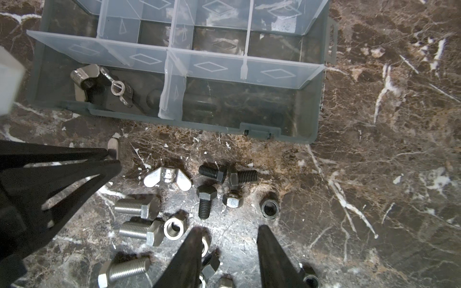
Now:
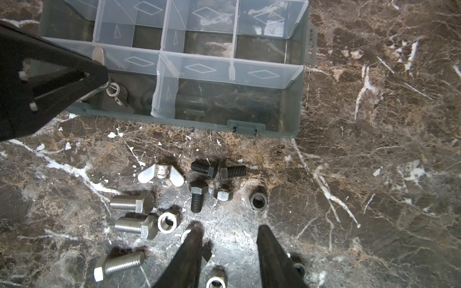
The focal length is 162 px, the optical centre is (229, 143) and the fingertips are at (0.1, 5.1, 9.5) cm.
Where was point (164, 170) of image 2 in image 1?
[170, 174]
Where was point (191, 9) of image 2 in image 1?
[200, 3]
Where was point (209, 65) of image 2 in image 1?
[221, 63]
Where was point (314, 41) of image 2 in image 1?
[335, 38]
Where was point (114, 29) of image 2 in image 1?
[119, 24]
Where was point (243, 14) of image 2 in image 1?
[256, 8]
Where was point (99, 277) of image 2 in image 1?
[103, 284]
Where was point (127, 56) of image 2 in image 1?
[133, 52]
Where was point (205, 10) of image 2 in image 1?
[216, 4]
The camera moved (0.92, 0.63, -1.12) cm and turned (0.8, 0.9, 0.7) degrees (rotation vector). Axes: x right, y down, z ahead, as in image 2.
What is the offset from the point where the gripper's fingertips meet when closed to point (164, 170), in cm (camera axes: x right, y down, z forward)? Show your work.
Same point in image 1: (170, 174)
Lens distortion: small
Without the rotation = (170, 174) rotated by (-0.8, -0.9, -0.7) degrees = (167, 177)
Shift in y = 177 - 170 = 7 px, too small to triangulate
Depth by eye ≈ 20.0 cm
Right of the camera ≈ -8.1 cm
Down from the camera ≈ 3.2 cm
Offset = (right, down, depth) - fingertips = (-8.1, 3.2, 20.0) - (0.1, 5.1, 9.5) = (-8.2, -1.9, 10.5) cm
Between the fingers? no
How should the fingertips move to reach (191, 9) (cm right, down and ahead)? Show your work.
Same point in image 1: (200, 3)
Lens distortion: small
Without the rotation = (200, 3) rotated by (-0.8, -0.9, -0.7) degrees = (196, 7)
Shift in x = 196 - 191 = 5 px, too small to triangulate
Depth by eye ≈ 18.8 cm
Right of the camera ≈ -4.5 cm
Down from the camera ≈ -14.5 cm
Offset = (right, down, depth) - fingertips = (-4.5, -14.5, 18.8) - (0.1, 5.1, 9.5) = (-4.6, -19.6, 9.3) cm
Between the fingers? no
